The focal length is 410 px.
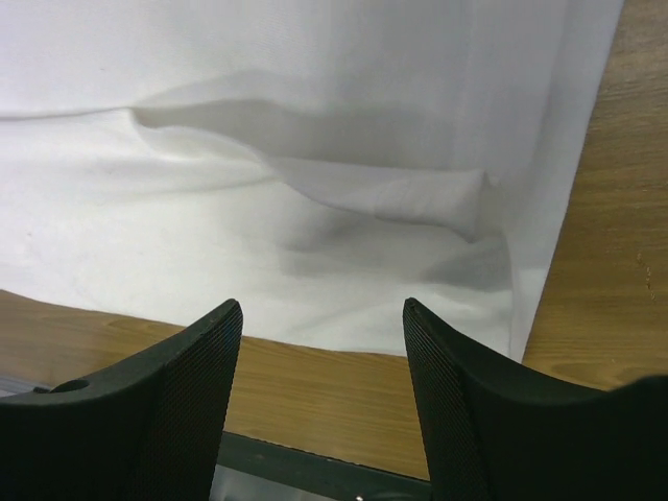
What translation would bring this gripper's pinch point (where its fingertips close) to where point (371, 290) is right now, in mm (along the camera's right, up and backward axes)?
(21, 3, -32)

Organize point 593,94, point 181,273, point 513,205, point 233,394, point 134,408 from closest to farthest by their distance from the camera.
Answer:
point 134,408
point 593,94
point 513,205
point 181,273
point 233,394

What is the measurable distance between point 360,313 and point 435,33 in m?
0.13

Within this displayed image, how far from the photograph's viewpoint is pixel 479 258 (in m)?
0.15

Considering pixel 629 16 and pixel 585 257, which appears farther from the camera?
pixel 585 257

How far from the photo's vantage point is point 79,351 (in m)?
0.40

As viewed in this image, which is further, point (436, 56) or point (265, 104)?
point (265, 104)

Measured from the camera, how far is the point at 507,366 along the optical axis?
0.08m

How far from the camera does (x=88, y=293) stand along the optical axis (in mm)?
274

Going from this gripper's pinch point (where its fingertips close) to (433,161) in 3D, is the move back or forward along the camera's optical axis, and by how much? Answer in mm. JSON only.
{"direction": "back", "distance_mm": 23}

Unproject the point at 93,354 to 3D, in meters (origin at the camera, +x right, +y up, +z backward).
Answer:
(-0.234, -0.098, -0.390)

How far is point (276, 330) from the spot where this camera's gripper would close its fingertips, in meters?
0.09

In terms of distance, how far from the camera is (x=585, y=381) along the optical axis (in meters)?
0.18

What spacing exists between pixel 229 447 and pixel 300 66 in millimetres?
464

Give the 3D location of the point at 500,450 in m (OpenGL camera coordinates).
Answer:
(0.025, -0.030, -0.062)

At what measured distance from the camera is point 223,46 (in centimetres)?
12.1

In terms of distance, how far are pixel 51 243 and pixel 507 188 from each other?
25.0 centimetres

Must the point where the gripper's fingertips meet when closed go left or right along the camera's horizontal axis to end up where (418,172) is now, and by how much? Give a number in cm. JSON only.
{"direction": "right", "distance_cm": 3.2}

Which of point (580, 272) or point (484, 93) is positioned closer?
point (484, 93)

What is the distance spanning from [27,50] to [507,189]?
17.4 cm

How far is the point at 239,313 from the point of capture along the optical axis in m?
0.14

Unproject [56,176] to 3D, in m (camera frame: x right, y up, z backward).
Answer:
(-0.131, 0.036, -0.190)

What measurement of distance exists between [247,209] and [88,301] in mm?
185

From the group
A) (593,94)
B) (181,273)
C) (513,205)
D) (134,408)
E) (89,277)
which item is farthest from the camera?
(89,277)

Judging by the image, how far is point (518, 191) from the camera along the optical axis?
124mm

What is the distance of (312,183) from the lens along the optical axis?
14.6cm

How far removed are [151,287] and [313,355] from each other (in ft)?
0.34
